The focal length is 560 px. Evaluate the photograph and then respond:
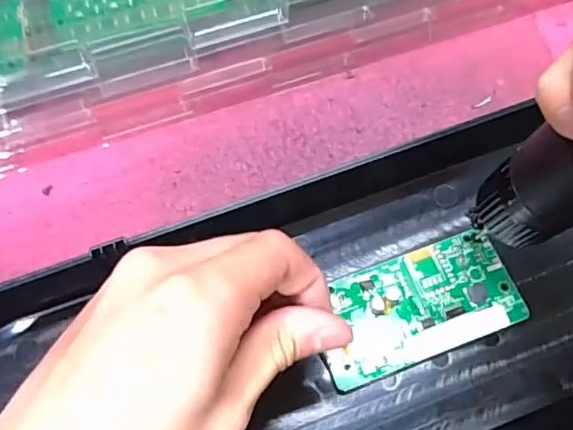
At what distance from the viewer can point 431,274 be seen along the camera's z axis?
26.8 centimetres

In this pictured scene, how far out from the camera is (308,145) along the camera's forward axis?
312 mm

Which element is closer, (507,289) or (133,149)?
(507,289)

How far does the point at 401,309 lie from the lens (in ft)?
0.854

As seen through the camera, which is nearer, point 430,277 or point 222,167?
point 430,277

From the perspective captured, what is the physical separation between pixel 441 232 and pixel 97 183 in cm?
18.4

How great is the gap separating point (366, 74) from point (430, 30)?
0.150 ft

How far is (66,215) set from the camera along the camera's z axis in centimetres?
29.8

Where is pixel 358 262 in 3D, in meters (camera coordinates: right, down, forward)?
(0.036, 0.024, 0.278)

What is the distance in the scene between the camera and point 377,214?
0.289m

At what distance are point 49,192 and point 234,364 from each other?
17.4 centimetres

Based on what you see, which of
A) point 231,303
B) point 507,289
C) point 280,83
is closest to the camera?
point 231,303

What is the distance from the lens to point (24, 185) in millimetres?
304

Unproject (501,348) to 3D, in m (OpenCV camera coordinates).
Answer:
(0.099, 0.061, 0.258)

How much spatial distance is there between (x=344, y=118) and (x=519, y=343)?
149mm

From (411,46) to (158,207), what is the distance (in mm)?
174

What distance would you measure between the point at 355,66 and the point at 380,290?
0.463ft

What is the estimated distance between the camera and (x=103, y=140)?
0.311 metres

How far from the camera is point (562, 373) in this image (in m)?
0.253

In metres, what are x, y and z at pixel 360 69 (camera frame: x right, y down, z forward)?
(0.044, -0.086, 0.331)

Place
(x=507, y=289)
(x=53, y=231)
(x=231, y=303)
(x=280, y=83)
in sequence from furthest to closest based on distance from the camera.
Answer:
(x=280, y=83) > (x=53, y=231) > (x=507, y=289) > (x=231, y=303)

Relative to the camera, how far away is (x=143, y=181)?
0.304m

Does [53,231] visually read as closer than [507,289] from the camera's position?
No
